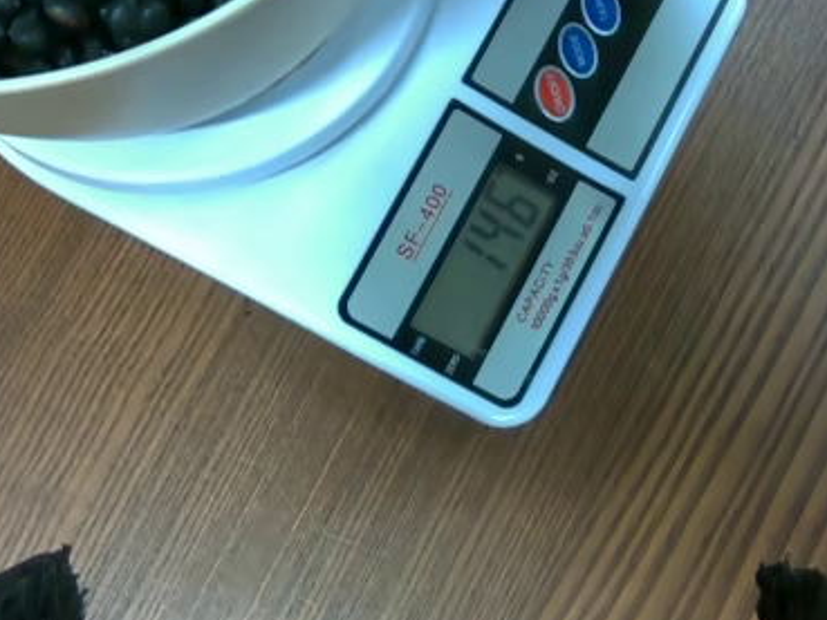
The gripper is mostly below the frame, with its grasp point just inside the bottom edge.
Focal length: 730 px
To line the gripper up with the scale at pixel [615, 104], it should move 5.1 cm right and 4.2 cm up.
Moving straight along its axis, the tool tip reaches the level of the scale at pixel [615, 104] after 14.4 cm.
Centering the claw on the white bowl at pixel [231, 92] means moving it 4.2 cm left and 5.2 cm up.
